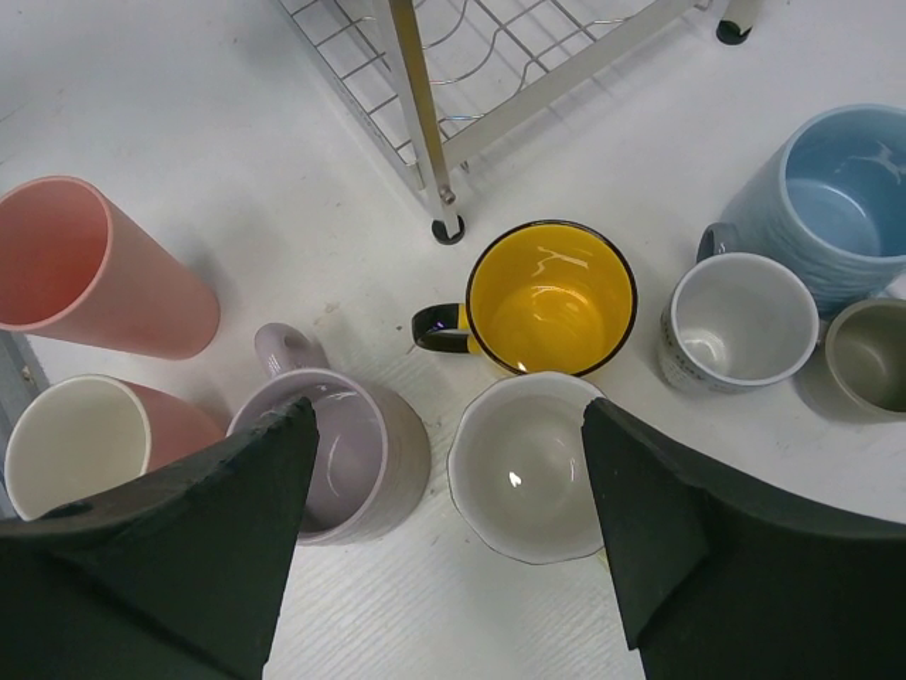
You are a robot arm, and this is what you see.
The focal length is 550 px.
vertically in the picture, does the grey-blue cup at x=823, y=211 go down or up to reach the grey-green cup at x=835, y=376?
Down
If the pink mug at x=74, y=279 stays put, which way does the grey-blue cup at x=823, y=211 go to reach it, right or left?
Left
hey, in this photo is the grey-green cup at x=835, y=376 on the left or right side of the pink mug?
Right
